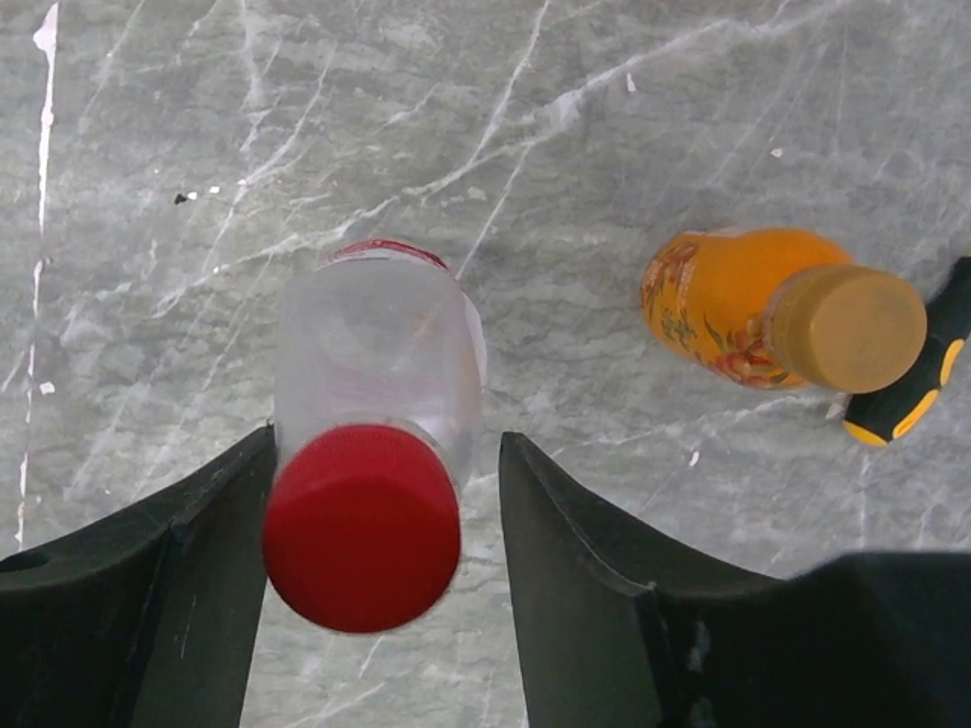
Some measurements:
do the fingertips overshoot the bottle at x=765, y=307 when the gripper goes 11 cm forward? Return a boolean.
true
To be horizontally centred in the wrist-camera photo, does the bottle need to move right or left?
left
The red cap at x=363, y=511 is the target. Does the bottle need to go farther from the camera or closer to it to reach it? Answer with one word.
closer
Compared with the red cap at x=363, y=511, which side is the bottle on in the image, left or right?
right
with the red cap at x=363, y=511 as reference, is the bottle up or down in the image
up
